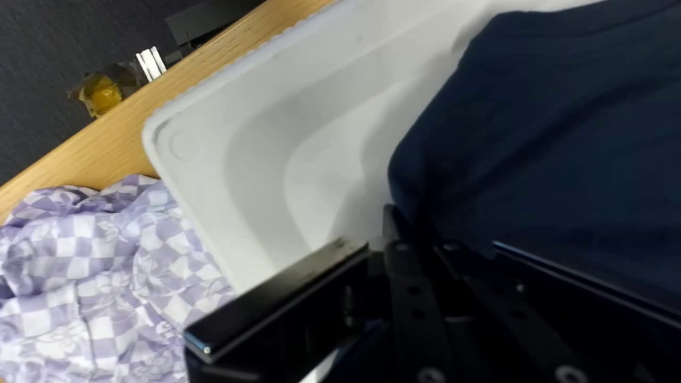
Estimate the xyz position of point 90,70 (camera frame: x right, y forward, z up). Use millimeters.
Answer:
(-659, 1031, 322)

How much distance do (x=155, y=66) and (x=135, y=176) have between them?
0.50 m

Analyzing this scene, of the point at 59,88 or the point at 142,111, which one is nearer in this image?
the point at 142,111

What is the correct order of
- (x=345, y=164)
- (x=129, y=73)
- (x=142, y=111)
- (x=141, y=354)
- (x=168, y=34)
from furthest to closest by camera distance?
(x=168, y=34) > (x=129, y=73) > (x=142, y=111) > (x=141, y=354) > (x=345, y=164)

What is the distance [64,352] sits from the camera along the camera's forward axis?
245 mm

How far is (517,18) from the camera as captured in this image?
0.18m

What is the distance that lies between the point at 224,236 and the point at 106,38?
1.08 m

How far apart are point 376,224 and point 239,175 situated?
0.07m

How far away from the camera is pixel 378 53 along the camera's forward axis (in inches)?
7.31

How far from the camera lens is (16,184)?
33.4 cm

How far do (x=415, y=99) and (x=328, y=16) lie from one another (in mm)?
58

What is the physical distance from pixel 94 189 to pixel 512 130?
1.085ft

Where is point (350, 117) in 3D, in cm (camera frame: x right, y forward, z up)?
(0.5, 19.4, 3.7)

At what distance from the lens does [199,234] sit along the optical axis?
18.7 cm

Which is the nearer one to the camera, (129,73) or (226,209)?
(226,209)

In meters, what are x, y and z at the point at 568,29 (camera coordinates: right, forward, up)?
(0.107, 0.183, 0.076)

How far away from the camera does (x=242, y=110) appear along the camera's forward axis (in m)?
0.18

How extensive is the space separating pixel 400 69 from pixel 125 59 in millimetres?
1070

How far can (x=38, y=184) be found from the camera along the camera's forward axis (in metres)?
0.34

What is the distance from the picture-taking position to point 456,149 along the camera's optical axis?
18.2cm

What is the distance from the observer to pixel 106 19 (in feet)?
3.30

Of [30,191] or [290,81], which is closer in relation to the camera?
[290,81]

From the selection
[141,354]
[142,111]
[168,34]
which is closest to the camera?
[141,354]
